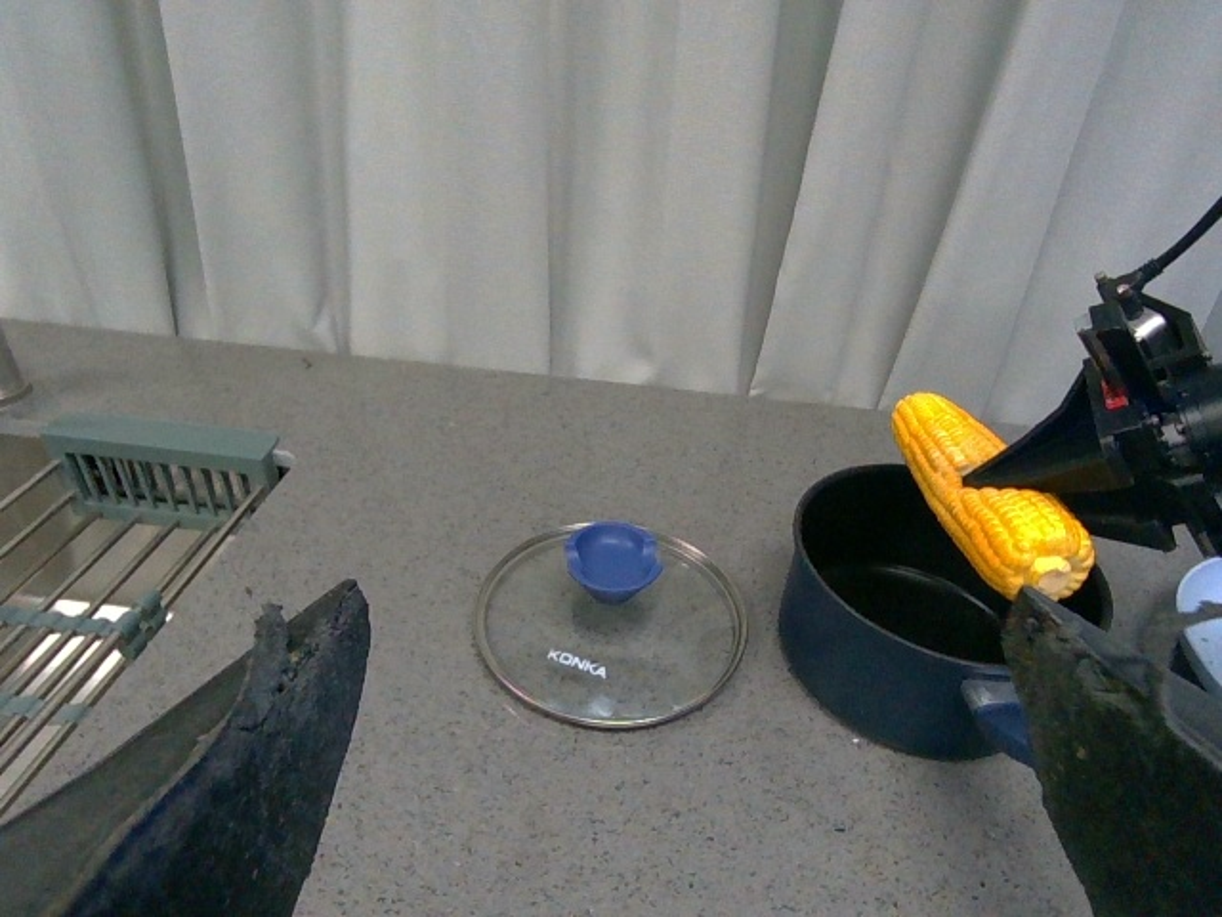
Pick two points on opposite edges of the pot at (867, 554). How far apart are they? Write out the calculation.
Actual size: about 17.3 cm
Edges: (872, 467), (915, 754)
Apparent size = sqrt((915 - 872)^2 + (754 - 467)^2) = 290 px
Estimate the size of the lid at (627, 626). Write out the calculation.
Actual size: about 16.7 cm
Edges: (476, 626), (745, 626)
Apparent size = 745 - 476 = 269 px
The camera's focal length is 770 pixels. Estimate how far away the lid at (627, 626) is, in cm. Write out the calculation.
Distance = focal length * actual size / apparent size = 770 * 16.7 / 269 = 47.8 cm
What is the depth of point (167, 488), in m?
0.636
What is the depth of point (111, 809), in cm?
6.2
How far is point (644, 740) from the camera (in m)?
0.408
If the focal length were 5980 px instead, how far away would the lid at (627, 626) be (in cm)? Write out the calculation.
Distance = focal length * actual size / apparent size = 5980 * 16.7 / 269 = 371.2 cm
